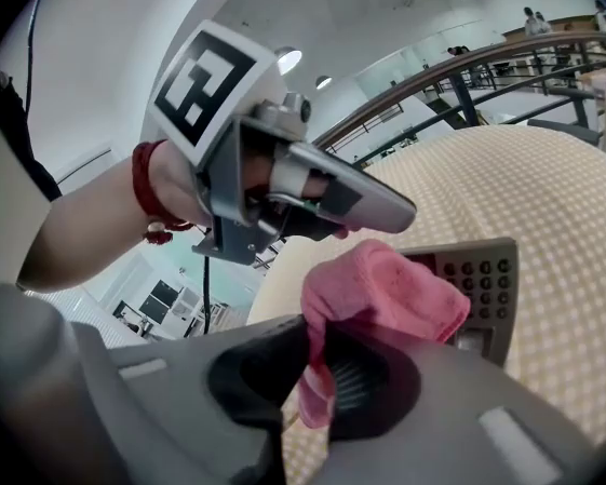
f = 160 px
[request] Please tell me the depth of pixel x=215, y=158 as seen from the camera. No need to be exact.
[reply] 3 inches.
[request] Tell me the distance from the viewpoint to pixel x=461, y=226.
A) 8 inches
B) 4 inches
C) 1 inch
D) 2 inches
[reply] A
[request] Say the depth of pixel x=206, y=144. No need to be exact.
[reply] 3 inches.
[request] Where along the depth axis is pixel x=434, y=194, counting from the camera?
A) 11 inches
B) 45 inches
C) 22 inches
D) 91 inches
[reply] A
[request] Quick one: depth of pixel x=319, y=221?
A) 3 inches
B) 6 inches
[reply] B
